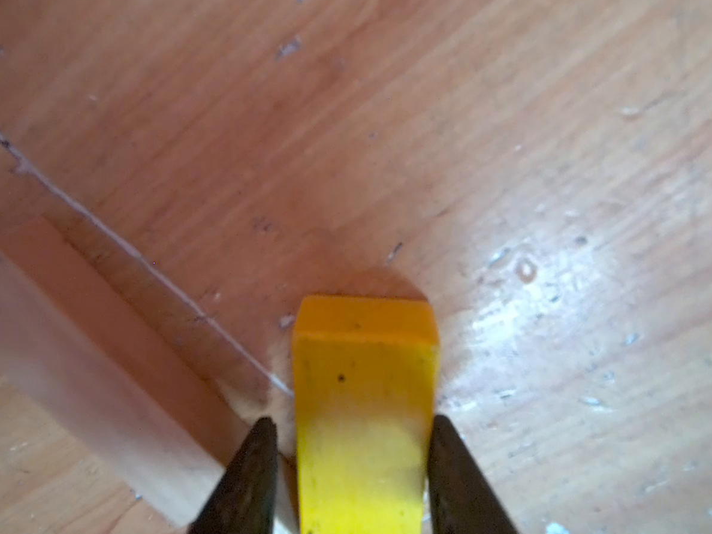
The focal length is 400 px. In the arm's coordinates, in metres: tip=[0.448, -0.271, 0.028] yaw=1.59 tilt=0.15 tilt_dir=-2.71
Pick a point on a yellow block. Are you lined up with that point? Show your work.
Yellow block: at (359, 354)
Going straight down, the gripper lands at: (352, 436)
Offset right in the image ≈ 0.002 m
Offset up in the image ≈ 0.028 m
Image right, in the arm's axes = (cos(yaw), sin(yaw)) = (cos(1.59), sin(1.59)) = (-0.019, 1.000)
Image up, in the arm's axes = (-sin(yaw), cos(yaw)) = (-1.000, -0.019)
Move = offset right × image right + offset up × image up = 0.002 × (-0.019, 1.000) + 0.028 × (-1.000, -0.019) = (-0.028, 0.001) m
Goal = tip + move = (0.448, -0.271) + (-0.028, 0.001) = (0.420, -0.270) m
Length of the move = √((-0.028)² + 0.001²) = 0.028 m
Lined up (within 0.02 m)? 0.028 ≥ 0.02, so no
